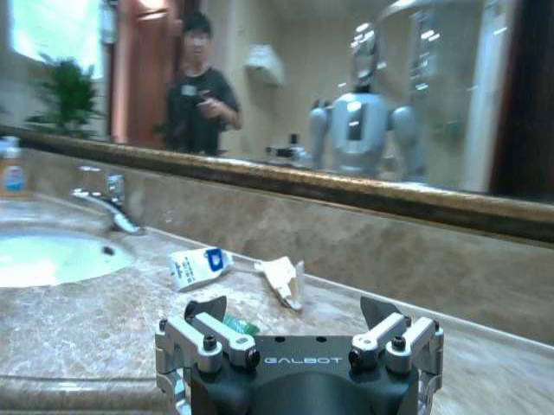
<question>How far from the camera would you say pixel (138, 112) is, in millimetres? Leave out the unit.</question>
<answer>2537</answer>
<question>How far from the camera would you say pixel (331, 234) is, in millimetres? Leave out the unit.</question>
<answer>613</answer>
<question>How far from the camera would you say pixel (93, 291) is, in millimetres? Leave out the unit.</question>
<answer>439</answer>
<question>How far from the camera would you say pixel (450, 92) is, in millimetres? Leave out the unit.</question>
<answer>2438</answer>
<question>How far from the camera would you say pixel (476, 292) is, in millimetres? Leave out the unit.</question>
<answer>498</answer>
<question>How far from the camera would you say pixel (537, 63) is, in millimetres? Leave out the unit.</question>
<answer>1239</answer>
